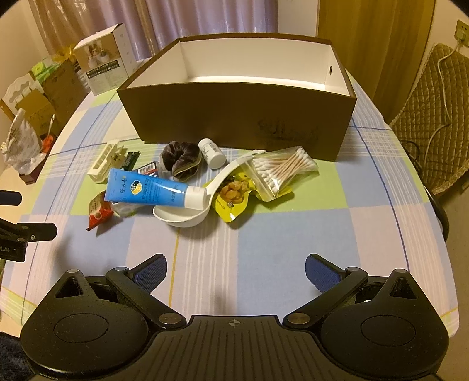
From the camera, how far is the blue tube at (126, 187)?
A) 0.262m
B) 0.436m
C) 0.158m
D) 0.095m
A
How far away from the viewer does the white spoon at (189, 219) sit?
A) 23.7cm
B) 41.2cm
A
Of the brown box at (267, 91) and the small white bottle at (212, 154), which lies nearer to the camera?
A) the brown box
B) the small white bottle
A
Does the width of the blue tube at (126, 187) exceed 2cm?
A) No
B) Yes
B
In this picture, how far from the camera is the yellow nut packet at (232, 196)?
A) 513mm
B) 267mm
B
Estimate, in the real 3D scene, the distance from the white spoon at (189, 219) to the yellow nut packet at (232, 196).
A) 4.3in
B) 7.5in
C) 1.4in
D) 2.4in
D
